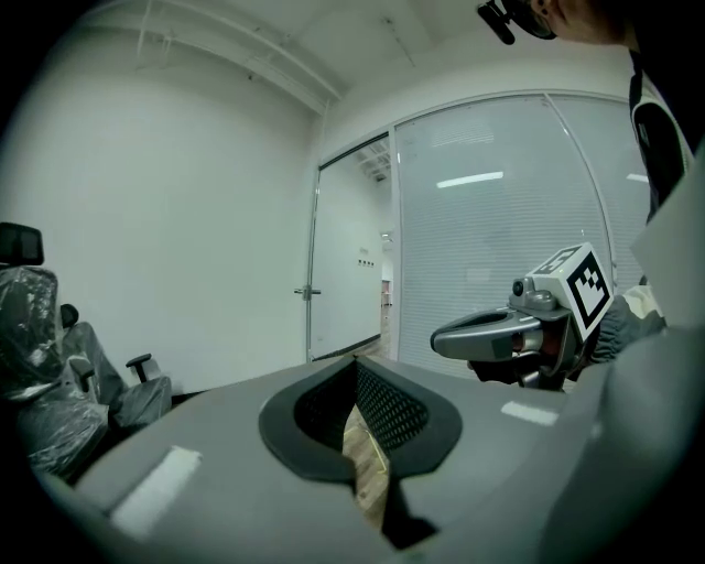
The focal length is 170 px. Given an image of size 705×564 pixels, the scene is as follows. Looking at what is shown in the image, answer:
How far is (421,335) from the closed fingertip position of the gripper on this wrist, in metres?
0.890

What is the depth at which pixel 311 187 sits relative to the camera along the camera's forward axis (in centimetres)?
153.5

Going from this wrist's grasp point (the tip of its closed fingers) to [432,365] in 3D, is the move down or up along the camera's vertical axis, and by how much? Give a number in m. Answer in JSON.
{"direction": "down", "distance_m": 0.429}

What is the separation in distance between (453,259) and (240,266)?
151.5 cm

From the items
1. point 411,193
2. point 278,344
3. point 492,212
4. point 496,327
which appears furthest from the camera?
point 278,344

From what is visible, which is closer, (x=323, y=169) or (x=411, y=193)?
(x=411, y=193)

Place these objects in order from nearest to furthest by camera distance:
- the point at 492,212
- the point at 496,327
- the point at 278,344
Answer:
the point at 496,327 → the point at 492,212 → the point at 278,344

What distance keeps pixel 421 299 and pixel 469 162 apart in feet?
2.764

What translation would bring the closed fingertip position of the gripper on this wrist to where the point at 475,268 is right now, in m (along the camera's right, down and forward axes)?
(0.603, -0.108, 0.611)

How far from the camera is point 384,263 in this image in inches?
124.14

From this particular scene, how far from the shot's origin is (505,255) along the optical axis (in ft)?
2.074

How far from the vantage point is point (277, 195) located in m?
1.451

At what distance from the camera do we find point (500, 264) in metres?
0.646

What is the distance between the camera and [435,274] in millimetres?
842

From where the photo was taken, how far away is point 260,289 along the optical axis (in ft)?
4.472

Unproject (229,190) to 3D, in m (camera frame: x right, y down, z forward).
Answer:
(-1.020, -0.739, 1.093)

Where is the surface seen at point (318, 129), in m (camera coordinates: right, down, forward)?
(-0.400, -1.762, 1.541)

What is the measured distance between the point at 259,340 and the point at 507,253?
1868 mm

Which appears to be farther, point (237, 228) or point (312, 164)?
point (312, 164)

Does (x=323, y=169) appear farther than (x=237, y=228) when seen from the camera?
Yes

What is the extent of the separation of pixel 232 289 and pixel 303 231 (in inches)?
32.68

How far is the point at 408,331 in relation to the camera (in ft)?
3.009

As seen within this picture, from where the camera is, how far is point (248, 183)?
1.215 metres

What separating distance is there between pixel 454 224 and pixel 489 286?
0.371 m

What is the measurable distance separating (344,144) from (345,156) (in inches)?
4.80

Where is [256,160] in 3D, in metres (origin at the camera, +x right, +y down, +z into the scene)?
(-0.909, -1.119, 1.234)

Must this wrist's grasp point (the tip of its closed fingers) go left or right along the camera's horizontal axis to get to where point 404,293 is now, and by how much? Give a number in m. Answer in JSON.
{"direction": "right", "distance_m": 0.294}
